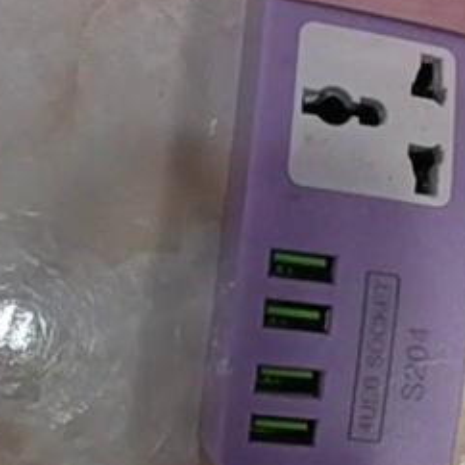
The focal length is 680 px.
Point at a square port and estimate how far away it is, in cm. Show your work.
Position in the image: (283, 316)
Edges: (263, 313), (330, 320)
Span in pixels = sqrt((330 - 263)^2 + (320 - 313)^2) = 67 px
Real span: about 1.3 cm
Depth = focal length * real span / span in pixels = 680 * 1.3 / 67 = 13.2 cm
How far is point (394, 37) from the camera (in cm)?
13.0
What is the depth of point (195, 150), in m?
0.157
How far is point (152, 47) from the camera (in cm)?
15.7
